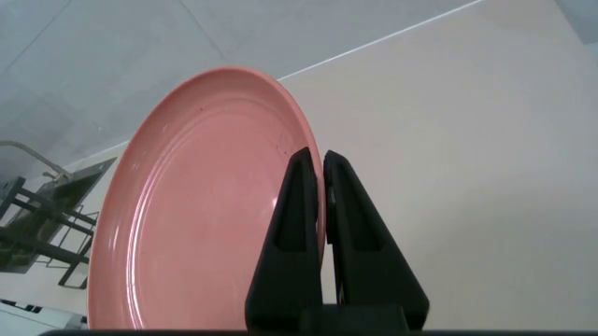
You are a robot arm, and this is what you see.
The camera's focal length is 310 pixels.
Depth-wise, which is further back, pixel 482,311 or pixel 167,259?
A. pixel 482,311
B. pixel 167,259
A.
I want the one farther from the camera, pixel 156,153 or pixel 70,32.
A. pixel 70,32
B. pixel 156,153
A.
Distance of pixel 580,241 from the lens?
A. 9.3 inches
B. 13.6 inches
A.
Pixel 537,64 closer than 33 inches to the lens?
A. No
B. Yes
B.
